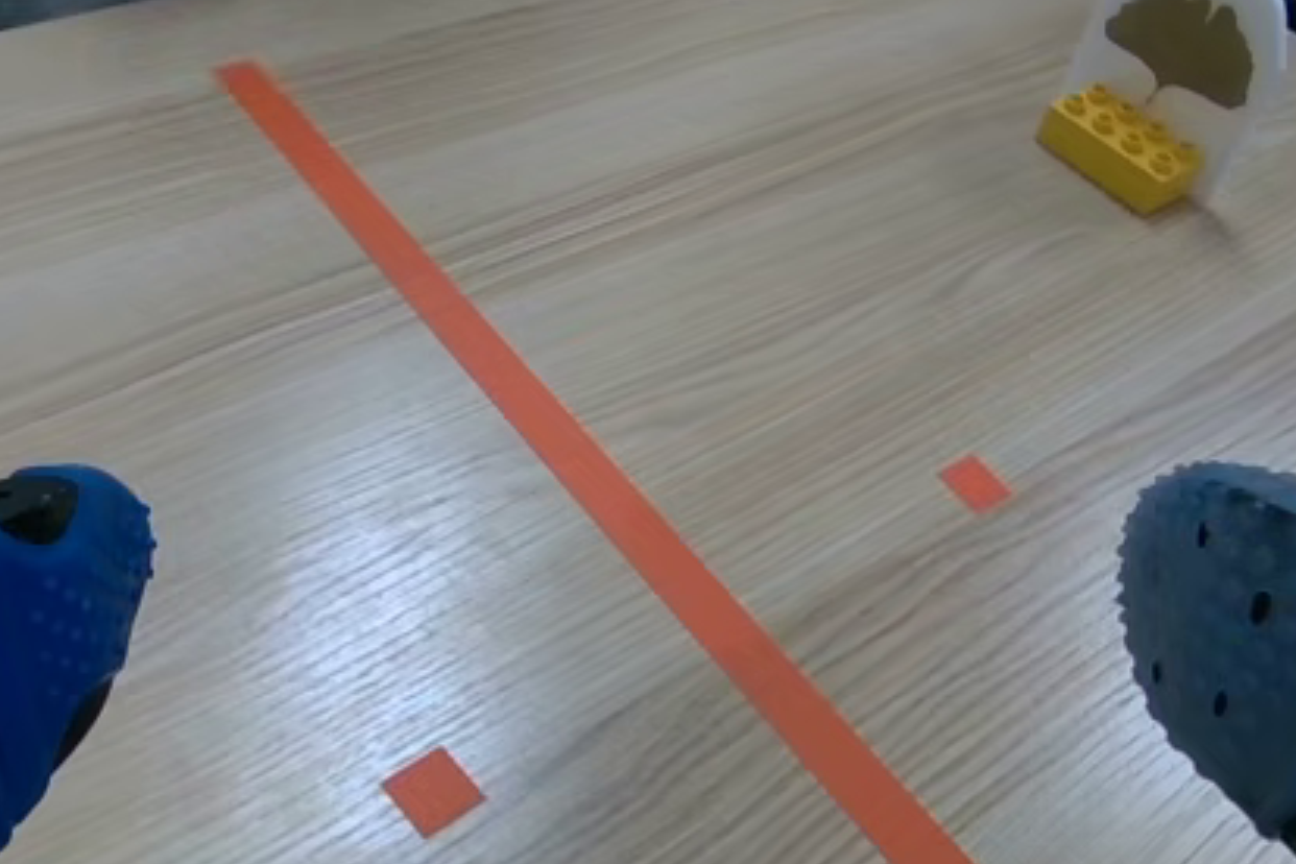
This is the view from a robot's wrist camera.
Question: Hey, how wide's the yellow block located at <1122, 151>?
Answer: roughly 38mm

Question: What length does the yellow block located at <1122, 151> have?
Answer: roughly 69mm

